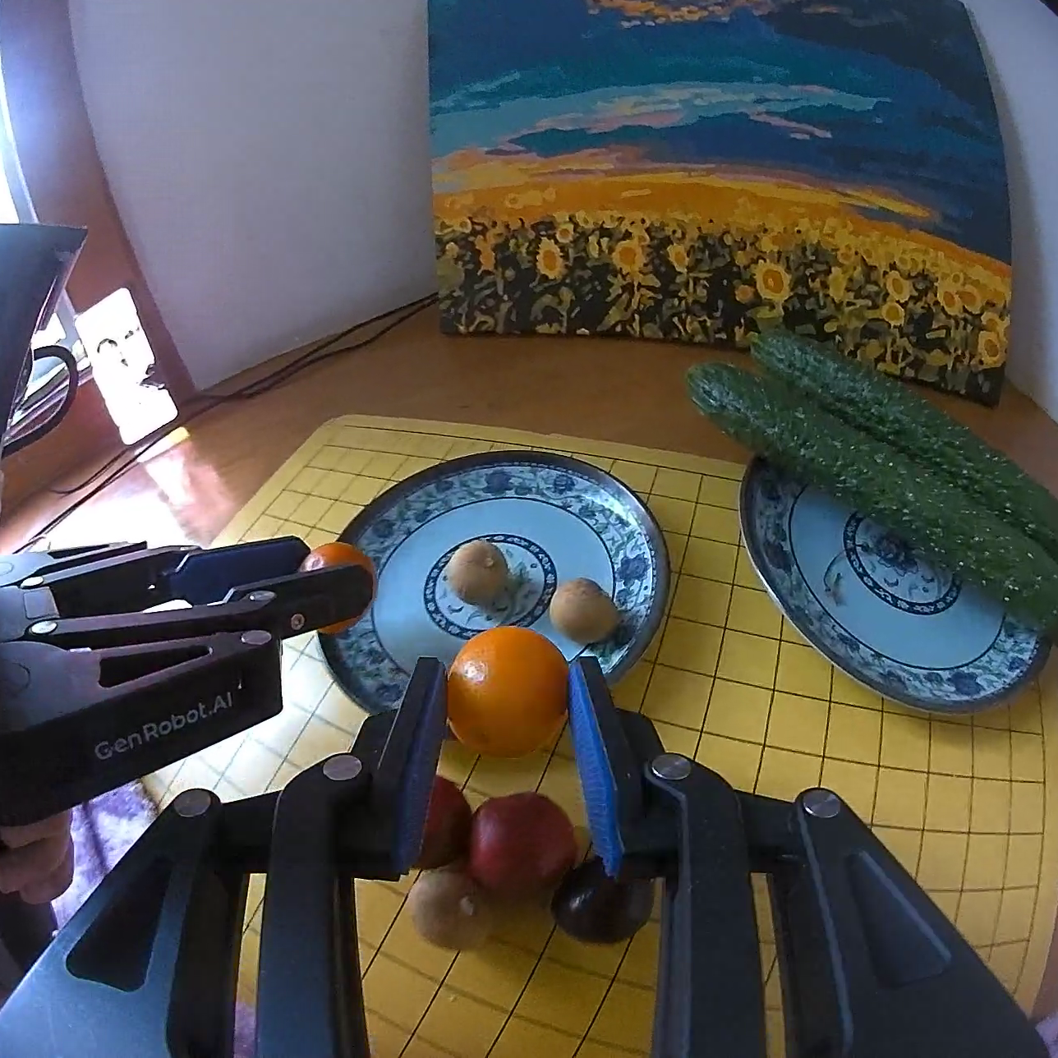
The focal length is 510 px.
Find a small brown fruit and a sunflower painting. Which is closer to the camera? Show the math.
Small brown fruit: pixel (584, 611), depth ≈ 17.3 cm
Sunflower painting: pixel (689, 166), depth ≈ 27.7 cm
Compare the depths: 17.3 < 27.7
Answer: small brown fruit
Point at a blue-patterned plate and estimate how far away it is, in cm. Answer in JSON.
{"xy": [922, 637], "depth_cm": 15.3}
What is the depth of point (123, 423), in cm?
40.4
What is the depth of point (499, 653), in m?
0.12
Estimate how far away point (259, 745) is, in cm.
17.7
